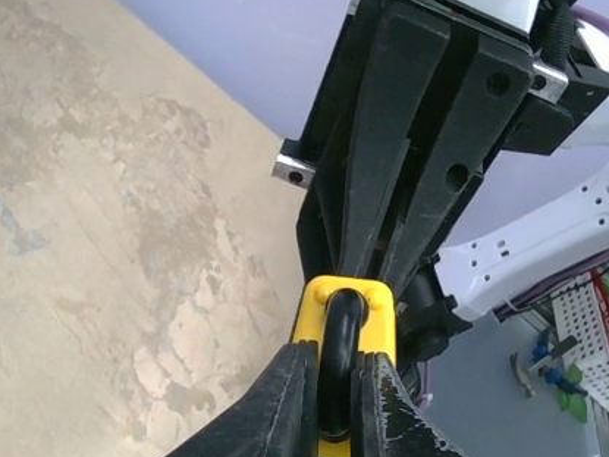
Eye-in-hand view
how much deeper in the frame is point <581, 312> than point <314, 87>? 18.7 centimeters
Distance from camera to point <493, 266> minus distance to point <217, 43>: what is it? -26.0 centimeters
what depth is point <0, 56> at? 59.9 centimeters
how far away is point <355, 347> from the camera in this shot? 14.8 centimeters
